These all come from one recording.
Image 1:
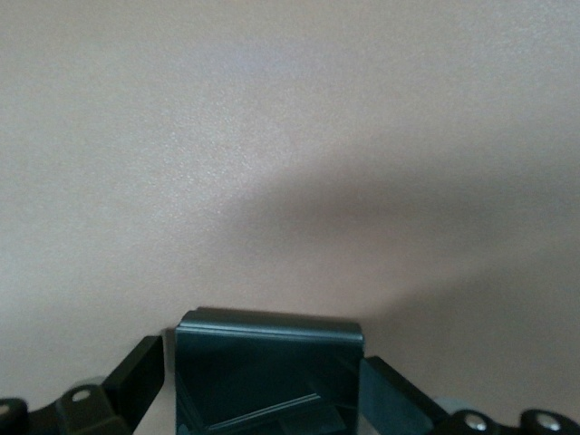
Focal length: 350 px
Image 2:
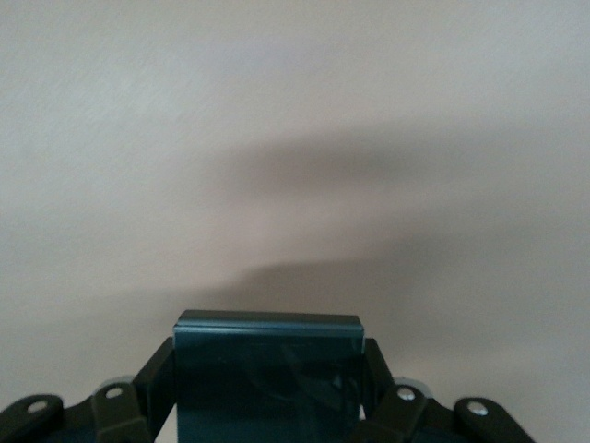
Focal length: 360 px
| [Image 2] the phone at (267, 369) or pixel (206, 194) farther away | pixel (206, 194) |
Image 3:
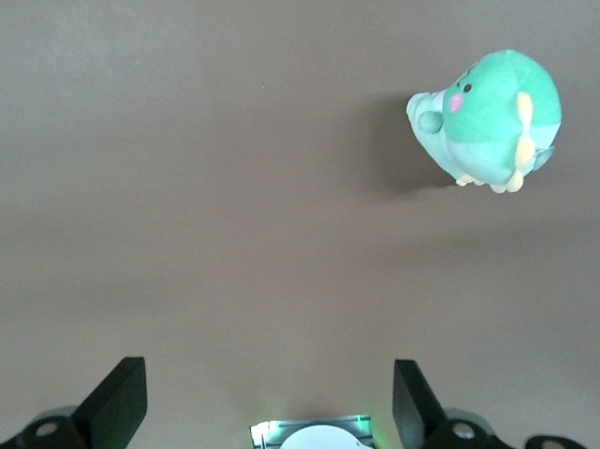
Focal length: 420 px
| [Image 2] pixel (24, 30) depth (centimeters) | 17.5 |
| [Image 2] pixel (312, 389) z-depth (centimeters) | 13.9 |
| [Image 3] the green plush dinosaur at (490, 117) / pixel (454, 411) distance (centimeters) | 50.8 |
